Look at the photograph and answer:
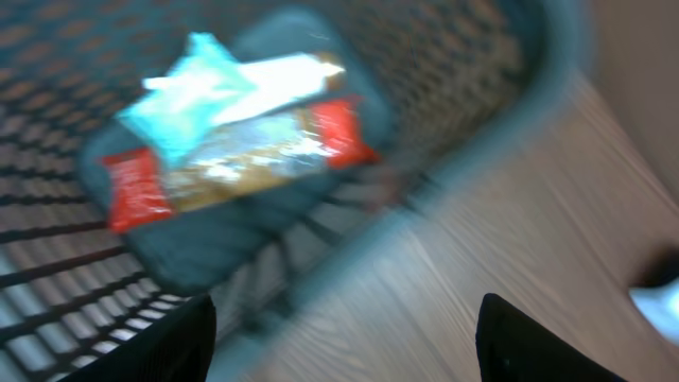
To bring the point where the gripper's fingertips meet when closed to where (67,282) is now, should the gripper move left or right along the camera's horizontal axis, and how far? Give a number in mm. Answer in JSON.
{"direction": "left", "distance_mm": 224}

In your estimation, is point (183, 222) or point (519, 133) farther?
point (183, 222)

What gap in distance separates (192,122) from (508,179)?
43.3 cm

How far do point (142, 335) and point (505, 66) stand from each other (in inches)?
10.84

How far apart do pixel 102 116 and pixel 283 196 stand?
220mm

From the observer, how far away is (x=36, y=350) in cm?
22.1

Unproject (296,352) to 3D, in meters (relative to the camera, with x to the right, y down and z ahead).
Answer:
(-0.057, 0.208, 0.445)

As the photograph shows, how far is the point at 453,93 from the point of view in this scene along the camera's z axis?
0.322 m

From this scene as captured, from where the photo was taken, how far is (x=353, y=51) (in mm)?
433

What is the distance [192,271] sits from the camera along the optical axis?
0.405m

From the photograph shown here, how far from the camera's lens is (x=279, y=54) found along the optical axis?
43.4 centimetres

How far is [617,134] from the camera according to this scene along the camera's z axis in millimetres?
539

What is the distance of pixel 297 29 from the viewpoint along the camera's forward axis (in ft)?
1.440

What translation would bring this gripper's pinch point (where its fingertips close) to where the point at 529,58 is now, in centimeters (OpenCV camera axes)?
(12.8, -12.3, 13.4)

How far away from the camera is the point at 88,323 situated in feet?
0.887

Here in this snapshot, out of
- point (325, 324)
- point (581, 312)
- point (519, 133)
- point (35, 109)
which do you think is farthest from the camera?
point (581, 312)

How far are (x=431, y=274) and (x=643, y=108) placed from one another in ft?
1.336

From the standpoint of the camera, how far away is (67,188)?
1.193 feet

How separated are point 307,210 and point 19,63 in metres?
0.291

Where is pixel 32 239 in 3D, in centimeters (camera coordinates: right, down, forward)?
(-25.4, 3.9, 28.0)

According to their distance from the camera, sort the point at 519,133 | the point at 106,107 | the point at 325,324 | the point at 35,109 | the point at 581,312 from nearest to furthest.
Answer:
the point at 519,133 → the point at 35,109 → the point at 106,107 → the point at 325,324 → the point at 581,312

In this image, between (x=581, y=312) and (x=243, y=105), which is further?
(x=581, y=312)

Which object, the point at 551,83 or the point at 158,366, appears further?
the point at 551,83

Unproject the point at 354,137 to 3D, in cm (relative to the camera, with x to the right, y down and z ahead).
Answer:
(1.7, -6.5, 41.4)

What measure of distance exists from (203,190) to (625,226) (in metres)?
0.615

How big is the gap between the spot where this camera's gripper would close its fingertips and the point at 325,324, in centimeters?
38.5

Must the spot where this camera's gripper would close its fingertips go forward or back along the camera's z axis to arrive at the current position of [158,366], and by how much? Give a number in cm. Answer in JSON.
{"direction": "back", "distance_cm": 2.8}
